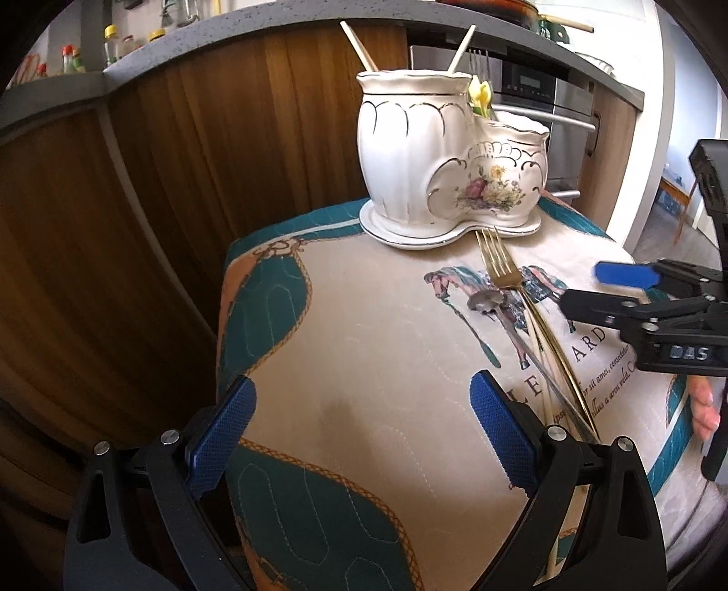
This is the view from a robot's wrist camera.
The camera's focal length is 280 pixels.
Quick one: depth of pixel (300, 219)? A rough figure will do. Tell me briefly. Roughly 285 millimeters from the viewpoint.
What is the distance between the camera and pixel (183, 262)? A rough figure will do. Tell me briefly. Its depth is about 424 millimeters.
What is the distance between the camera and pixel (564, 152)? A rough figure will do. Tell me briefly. Around 533 millimeters.
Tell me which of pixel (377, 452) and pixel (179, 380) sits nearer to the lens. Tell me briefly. Should be pixel (377, 452).
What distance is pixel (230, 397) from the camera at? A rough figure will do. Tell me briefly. Its depth is about 91 millimeters.
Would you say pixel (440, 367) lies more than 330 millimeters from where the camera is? No.
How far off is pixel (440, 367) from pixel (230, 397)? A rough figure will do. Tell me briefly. Close to 123 millimeters.
